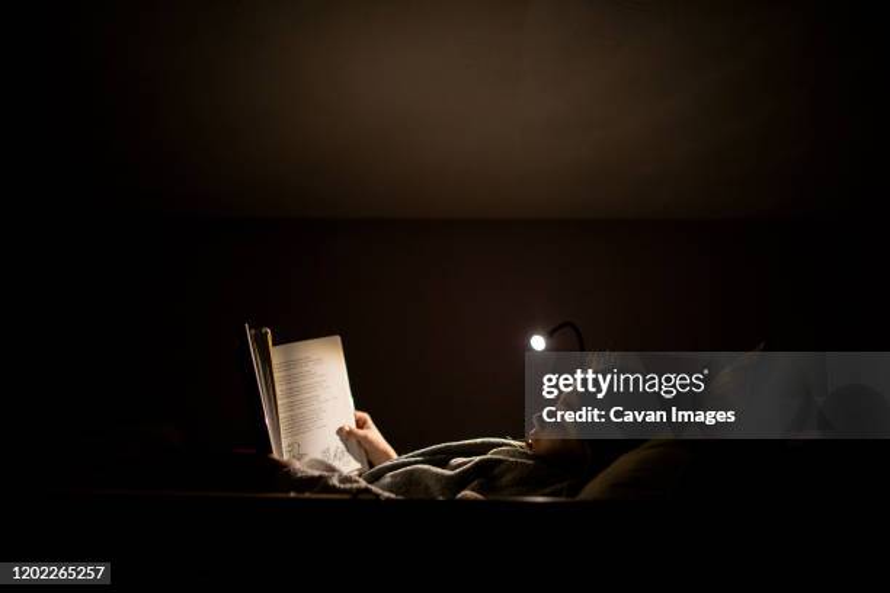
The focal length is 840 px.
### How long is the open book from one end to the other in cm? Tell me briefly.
Around 32 centimeters long.

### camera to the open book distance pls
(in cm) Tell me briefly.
167 centimeters.

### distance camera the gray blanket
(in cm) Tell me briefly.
Estimated at 155 centimeters.

